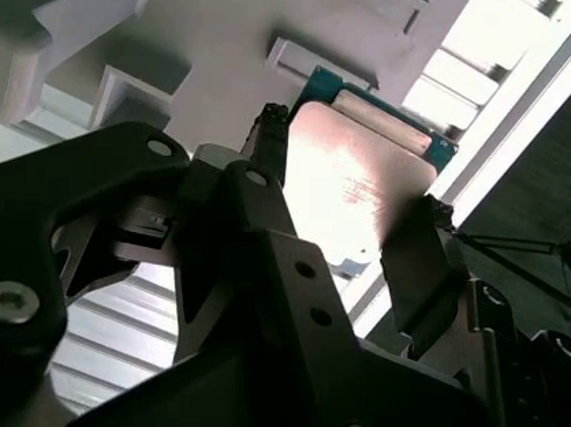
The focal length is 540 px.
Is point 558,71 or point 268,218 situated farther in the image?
point 558,71

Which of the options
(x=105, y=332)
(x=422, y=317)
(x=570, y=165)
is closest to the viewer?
(x=422, y=317)

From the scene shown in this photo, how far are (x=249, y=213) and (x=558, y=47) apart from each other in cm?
24.7

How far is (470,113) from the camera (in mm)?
298

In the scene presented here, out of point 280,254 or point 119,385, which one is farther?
point 119,385

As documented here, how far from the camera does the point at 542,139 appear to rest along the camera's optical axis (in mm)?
1172

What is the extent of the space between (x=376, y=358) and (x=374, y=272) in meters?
0.285

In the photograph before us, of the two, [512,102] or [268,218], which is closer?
[268,218]

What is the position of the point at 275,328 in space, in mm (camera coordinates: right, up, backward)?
(-1, -16, -77)

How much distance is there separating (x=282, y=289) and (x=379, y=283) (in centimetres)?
29.9

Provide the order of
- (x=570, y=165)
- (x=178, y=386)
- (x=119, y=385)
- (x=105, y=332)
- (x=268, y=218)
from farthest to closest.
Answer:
1. (x=570, y=165)
2. (x=119, y=385)
3. (x=105, y=332)
4. (x=268, y=218)
5. (x=178, y=386)

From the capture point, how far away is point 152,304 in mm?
397

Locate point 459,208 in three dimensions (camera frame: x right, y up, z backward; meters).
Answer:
(0.108, 0.003, -0.332)

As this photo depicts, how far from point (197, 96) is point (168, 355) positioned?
0.720ft

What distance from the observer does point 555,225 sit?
4.233 feet

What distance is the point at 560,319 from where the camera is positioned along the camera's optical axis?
144.3 centimetres

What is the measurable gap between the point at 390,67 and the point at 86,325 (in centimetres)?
29.2

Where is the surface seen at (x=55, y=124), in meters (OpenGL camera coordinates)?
(-0.135, 0.052, -0.324)

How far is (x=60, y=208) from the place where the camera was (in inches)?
3.24

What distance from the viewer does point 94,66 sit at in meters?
0.297

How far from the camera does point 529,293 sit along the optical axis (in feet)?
4.590

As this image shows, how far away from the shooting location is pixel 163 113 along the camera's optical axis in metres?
0.307
